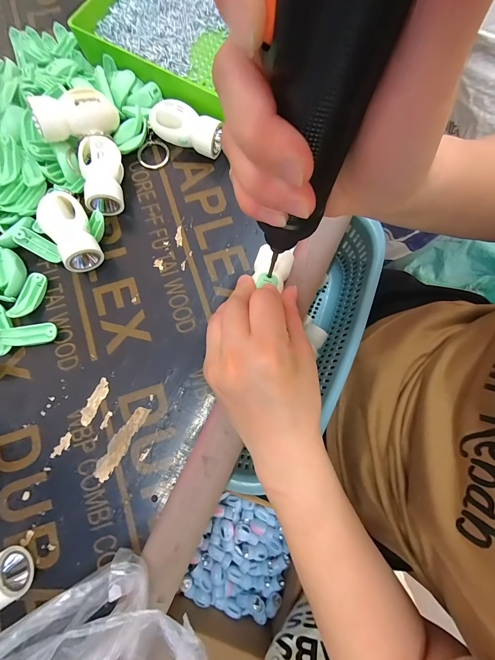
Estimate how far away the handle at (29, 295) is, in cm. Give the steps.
Edges: (42, 274), (14, 318)
Physical size ≈ 4.3 cm
Size in the image = √((42 − 14)² + (318 − 274)²) = 52 px
Focal length ≈ 290 px
Depth = focal length × physical size / size in the image = 290 × 4.3 / 52 = 24.0 cm
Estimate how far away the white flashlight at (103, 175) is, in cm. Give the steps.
Edges: (96, 134), (108, 216)
Physical size ≈ 7.2 cm
Size in the image = √((108 − 96)² + (216 − 134)²) = 83 px
Depth = focal length × physical size / size in the image = 290 × 7.2 / 83 = 25.2 cm
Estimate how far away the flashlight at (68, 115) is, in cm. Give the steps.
Edges: (33, 120), (116, 108)
Physical size ≈ 7.0 cm
Size in the image = √((116 − 33)² + (120 − 108)²) = 84 px
Depth = focal length × physical size / size in the image = 290 × 7.0 / 84 = 24.2 cm
